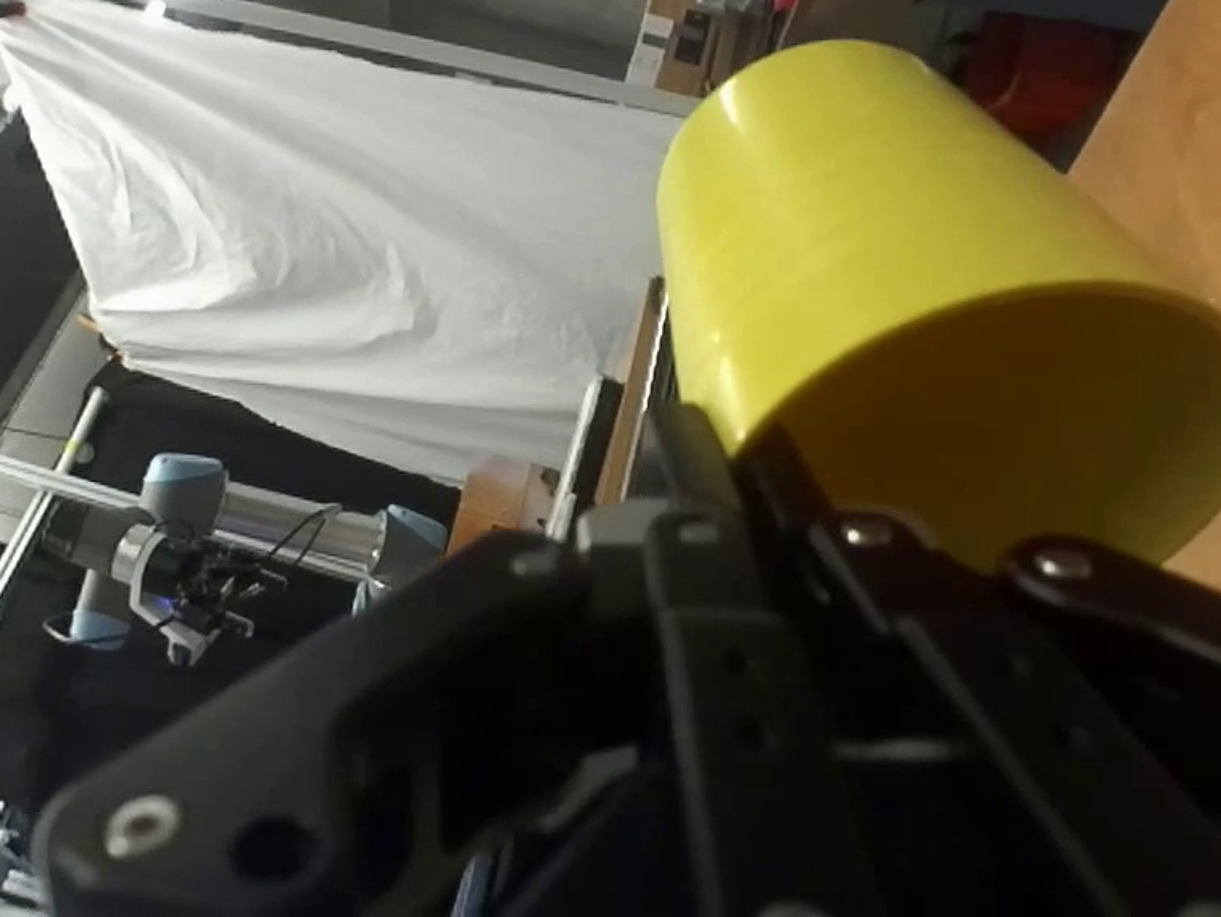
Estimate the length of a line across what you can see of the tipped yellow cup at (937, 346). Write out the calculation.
True size ≈ 10.2 cm
Opposite edges: (677, 136), (1185, 546)
Size in pixels = √((1185 - 677)² + (546 - 136)²) = 653 px
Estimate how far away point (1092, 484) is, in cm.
18.3
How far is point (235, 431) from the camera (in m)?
3.727
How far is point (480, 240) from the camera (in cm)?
221.9
